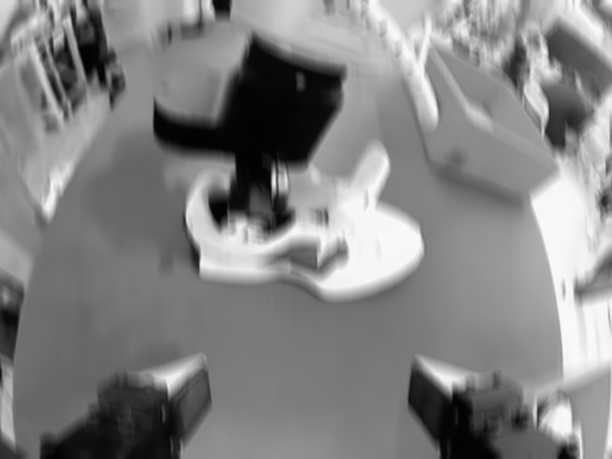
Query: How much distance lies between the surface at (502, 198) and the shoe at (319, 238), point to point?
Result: 19.3 inches
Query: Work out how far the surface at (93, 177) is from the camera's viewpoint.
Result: 14.2 inches
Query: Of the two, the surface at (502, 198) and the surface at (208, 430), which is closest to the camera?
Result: the surface at (208, 430)
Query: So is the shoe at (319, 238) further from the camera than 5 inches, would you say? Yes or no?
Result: yes
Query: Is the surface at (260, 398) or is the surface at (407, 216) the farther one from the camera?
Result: the surface at (407, 216)
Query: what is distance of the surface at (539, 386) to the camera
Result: 10.9 inches
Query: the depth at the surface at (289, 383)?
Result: 11.1 inches
